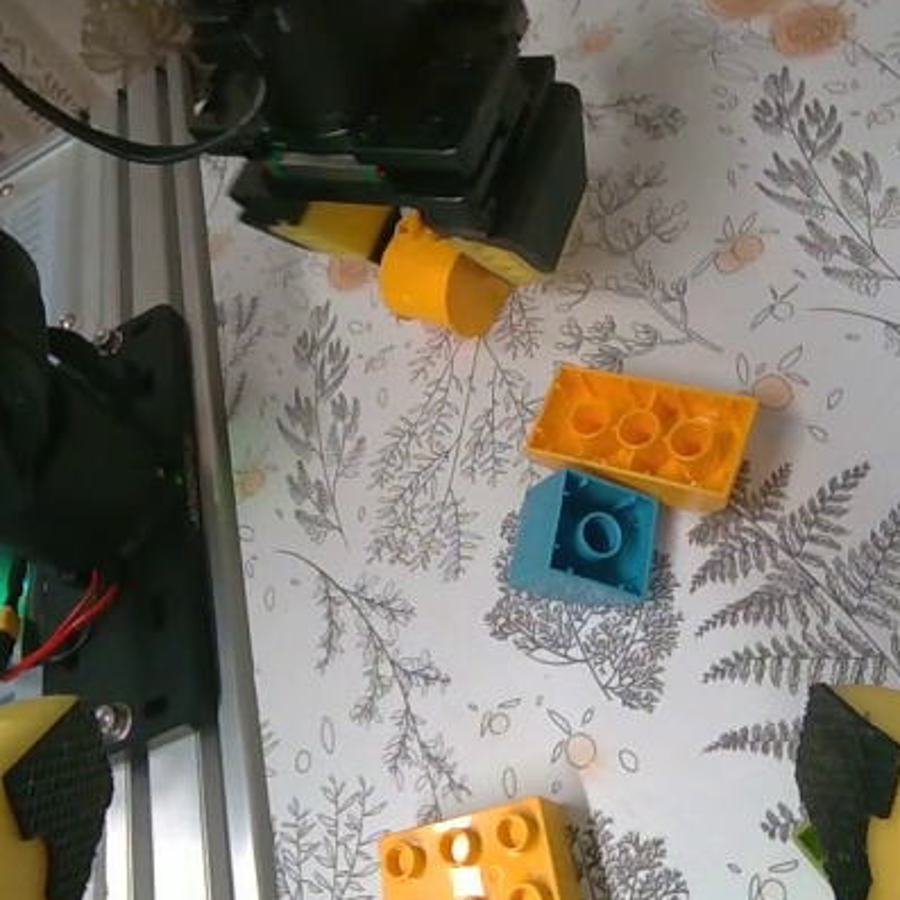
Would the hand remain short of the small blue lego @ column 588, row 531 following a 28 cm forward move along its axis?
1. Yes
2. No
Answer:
2
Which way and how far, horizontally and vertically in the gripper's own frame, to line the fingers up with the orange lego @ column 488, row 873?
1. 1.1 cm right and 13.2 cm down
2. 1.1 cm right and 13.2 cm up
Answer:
1
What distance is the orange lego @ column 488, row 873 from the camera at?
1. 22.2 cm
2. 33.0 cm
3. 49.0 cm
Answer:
1
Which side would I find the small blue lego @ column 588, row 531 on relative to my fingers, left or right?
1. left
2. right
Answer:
2
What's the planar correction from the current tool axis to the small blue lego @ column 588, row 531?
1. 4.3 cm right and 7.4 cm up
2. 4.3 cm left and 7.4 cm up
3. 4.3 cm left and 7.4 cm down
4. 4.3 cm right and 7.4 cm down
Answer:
4
